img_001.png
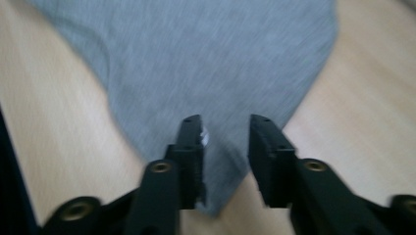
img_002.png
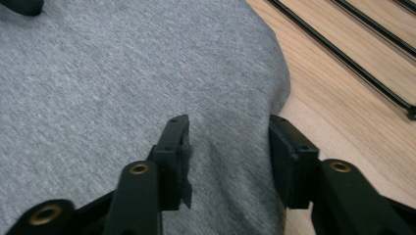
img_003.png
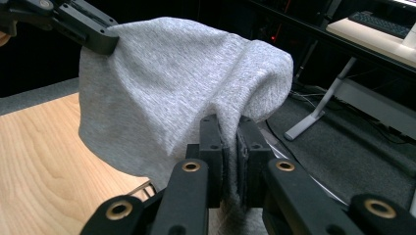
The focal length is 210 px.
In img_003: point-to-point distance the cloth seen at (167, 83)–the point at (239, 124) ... 0.097 m
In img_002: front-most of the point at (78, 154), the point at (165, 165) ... the point at (165, 165)
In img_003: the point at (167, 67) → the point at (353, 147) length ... 1.746 m
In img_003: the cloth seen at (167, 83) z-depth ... 0.179 m
